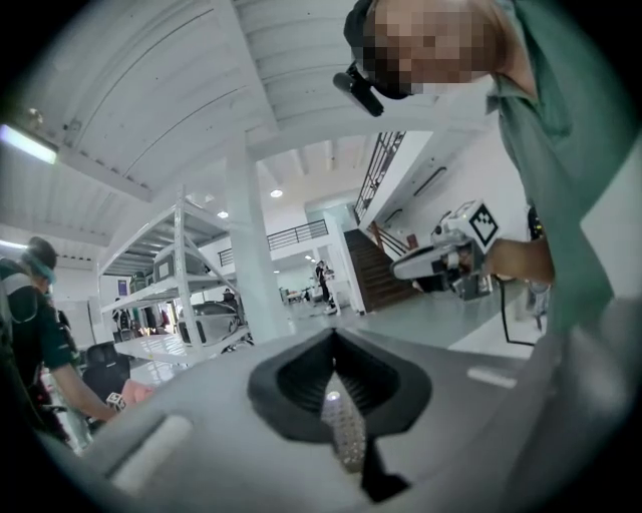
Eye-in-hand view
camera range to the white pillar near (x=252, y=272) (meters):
0.915
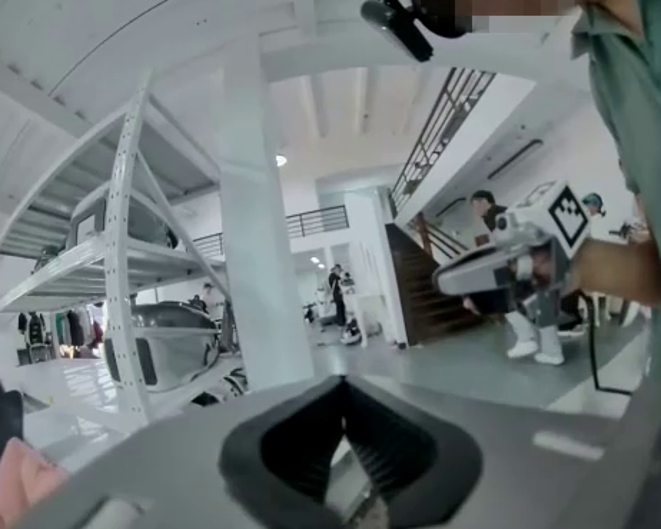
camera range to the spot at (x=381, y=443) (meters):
0.072
